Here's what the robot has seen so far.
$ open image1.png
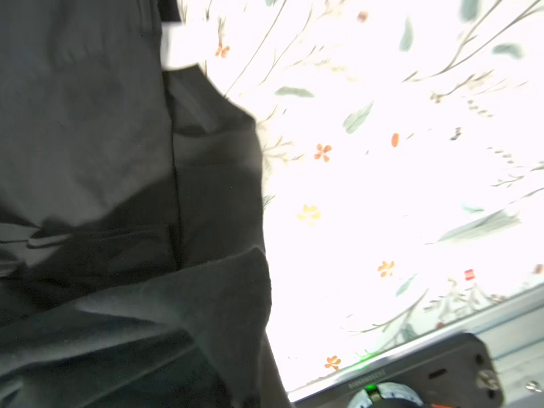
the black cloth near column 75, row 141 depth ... 0.155 m
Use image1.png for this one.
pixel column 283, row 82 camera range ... 0.169 m
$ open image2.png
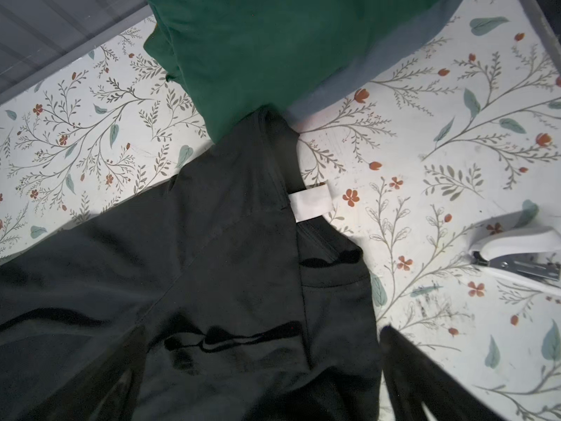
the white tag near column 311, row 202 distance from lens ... 0.261 m
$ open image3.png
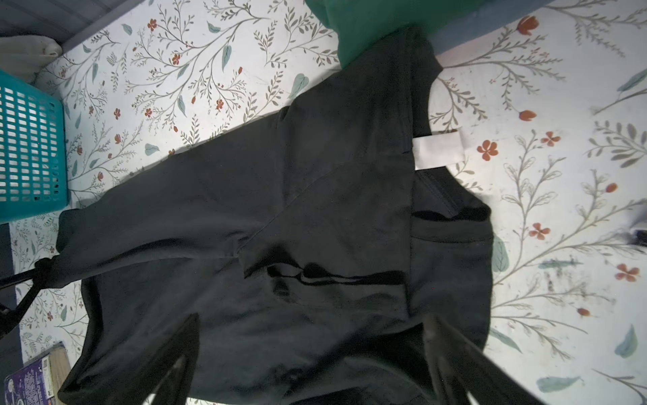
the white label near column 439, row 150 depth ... 0.224 m
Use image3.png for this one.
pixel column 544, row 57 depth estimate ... 0.196 m
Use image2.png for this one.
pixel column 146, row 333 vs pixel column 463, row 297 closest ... pixel column 463, row 297
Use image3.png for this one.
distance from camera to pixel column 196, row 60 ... 0.324 m
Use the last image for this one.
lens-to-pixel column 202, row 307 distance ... 0.317 m
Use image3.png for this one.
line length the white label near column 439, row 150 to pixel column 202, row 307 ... 0.349 m
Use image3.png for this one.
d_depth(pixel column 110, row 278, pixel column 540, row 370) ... 0.186 m
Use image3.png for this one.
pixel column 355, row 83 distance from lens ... 0.225 m
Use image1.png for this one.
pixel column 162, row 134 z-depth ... 0.164 m
